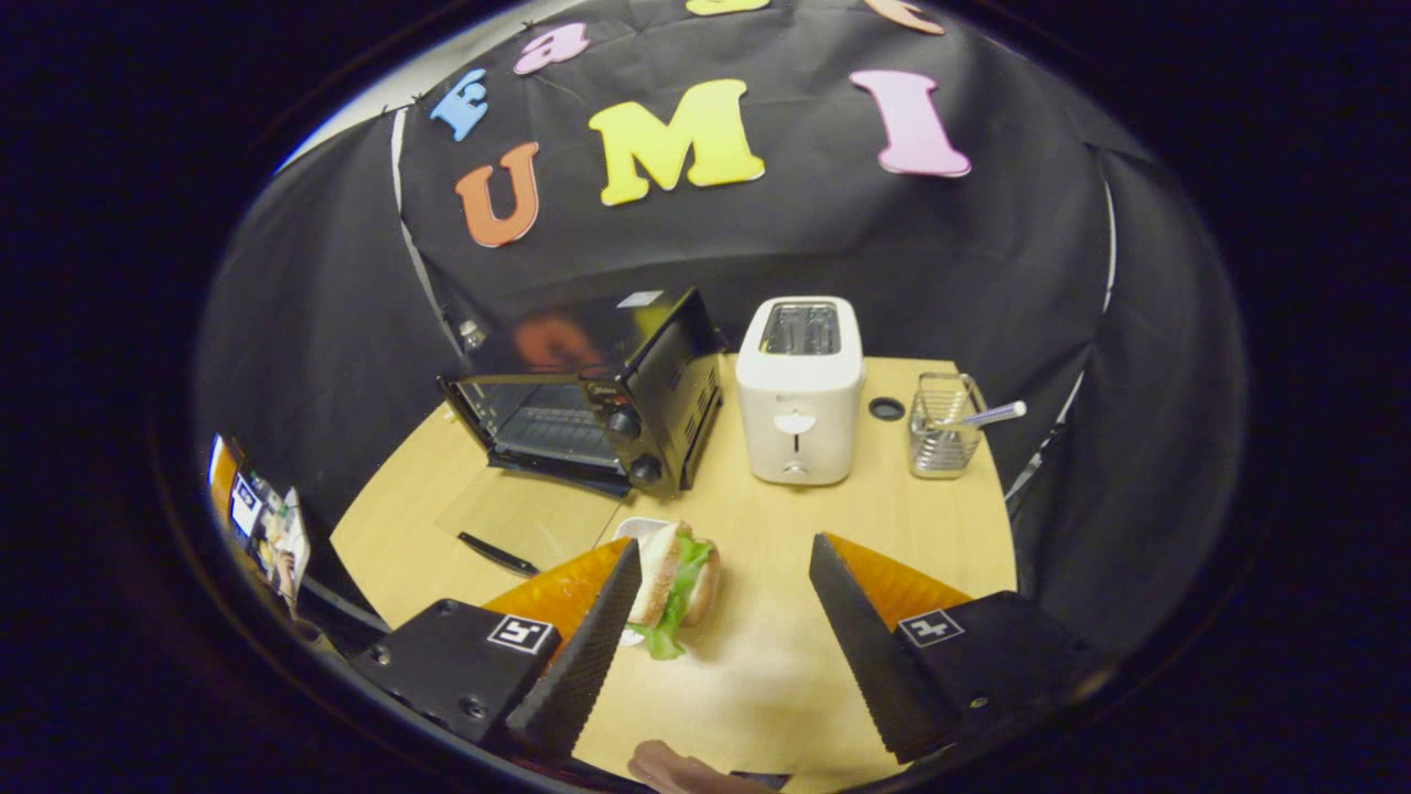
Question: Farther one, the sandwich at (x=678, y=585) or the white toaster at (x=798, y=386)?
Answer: white toaster

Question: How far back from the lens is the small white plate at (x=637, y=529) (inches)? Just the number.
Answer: 13.7

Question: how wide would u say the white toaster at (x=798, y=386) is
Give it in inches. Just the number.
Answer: 4.7

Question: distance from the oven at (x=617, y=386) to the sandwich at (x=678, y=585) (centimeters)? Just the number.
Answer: 19.3

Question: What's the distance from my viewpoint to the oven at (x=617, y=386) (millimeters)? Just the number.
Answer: 307

